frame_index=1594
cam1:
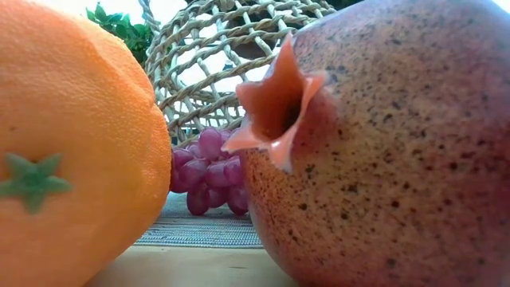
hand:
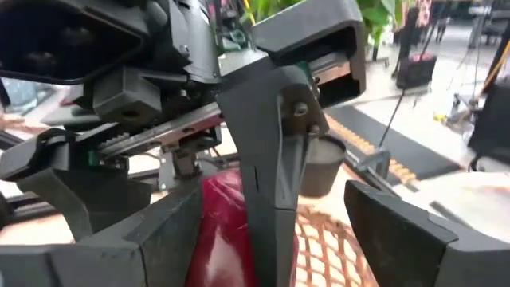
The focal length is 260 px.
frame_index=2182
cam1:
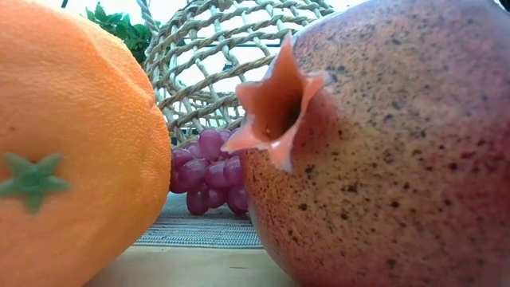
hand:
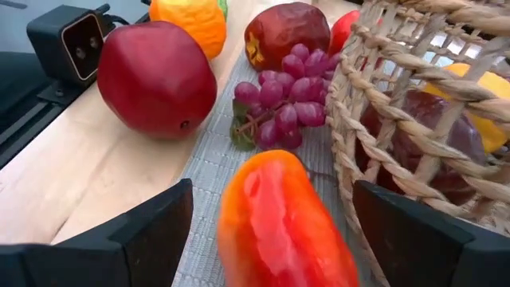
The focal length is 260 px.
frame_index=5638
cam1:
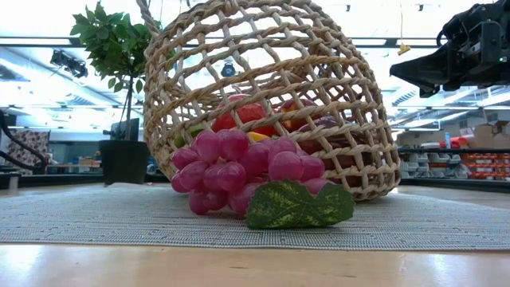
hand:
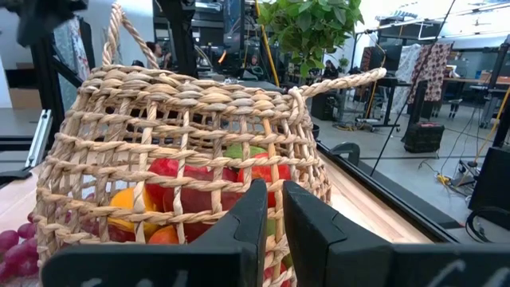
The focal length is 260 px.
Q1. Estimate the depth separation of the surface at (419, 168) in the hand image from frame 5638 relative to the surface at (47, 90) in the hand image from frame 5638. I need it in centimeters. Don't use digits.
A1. Two hundred sixty-five centimetres.

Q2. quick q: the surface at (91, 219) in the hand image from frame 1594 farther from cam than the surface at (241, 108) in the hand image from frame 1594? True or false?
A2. True.

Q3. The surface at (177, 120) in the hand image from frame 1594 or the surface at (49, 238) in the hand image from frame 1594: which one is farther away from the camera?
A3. The surface at (49, 238) in the hand image from frame 1594.

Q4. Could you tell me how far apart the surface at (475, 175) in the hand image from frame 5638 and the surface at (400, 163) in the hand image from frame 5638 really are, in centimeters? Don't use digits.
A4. Seventy-six centimetres.

